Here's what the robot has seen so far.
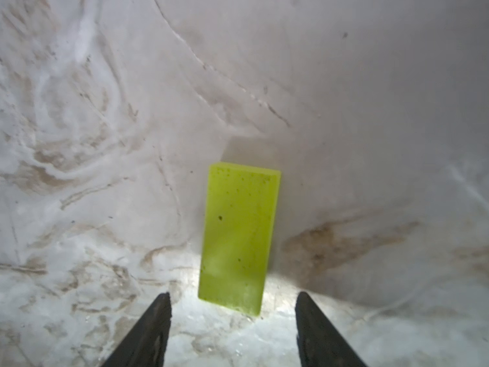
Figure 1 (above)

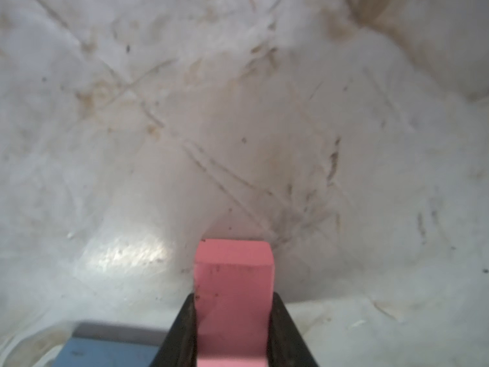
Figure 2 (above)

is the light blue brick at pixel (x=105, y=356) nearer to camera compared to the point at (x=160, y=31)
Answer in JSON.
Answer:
{"value": false}
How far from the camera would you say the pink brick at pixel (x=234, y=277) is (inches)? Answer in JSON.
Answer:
{"value_in": 3.0}
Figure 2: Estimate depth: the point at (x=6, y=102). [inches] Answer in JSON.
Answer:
{"value_in": 2.7}
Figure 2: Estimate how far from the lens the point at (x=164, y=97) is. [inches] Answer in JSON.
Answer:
{"value_in": 2.9}
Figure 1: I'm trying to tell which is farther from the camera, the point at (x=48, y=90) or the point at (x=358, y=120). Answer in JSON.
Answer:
{"value": "point at (x=48, y=90)"}
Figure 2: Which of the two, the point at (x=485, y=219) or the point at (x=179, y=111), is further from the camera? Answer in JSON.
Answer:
{"value": "point at (x=485, y=219)"}
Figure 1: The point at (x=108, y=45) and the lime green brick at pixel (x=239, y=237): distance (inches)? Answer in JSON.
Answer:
{"value_in": 4.3}
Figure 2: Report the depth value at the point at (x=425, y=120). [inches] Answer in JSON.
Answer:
{"value_in": 3.3}
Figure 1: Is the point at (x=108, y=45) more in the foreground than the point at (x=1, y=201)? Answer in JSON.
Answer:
{"value": true}
